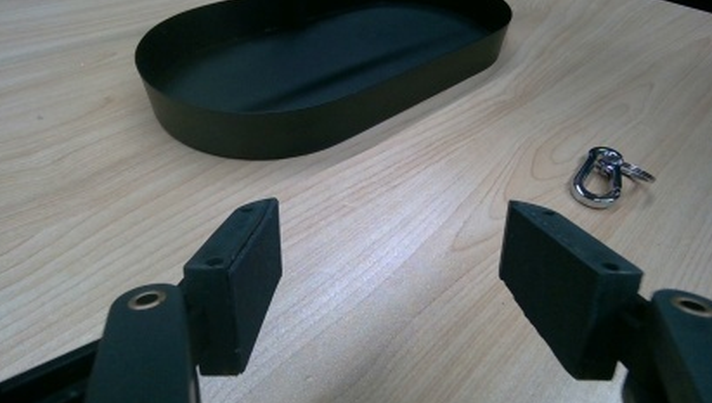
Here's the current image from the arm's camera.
Question: If I'm looking through this camera, how far away is the point at (510, 313)?
Answer: In camera coordinates, the point at (510, 313) has a depth of 0.152 metres.

Question: What distance is the silver clasp at (601, 173) from the camera at?
Answer: The depth of the silver clasp at (601, 173) is 0.210 metres.

Question: For this image, is the camera closer to the point at (84, 324) or not, when compared with the point at (593, 185)? Answer yes or no.
Answer: yes

Question: Which of these two is further from the camera: the point at (530, 108), the tray at (248, 134)?
Answer: Of the point at (530, 108) and the tray at (248, 134), the one farther from the camera is the point at (530, 108).

Question: How much distance lies between the silver clasp at (601, 173) and the point at (191, 14), point to point?
Answer: The silver clasp at (601, 173) and the point at (191, 14) are 0.282 metres apart.

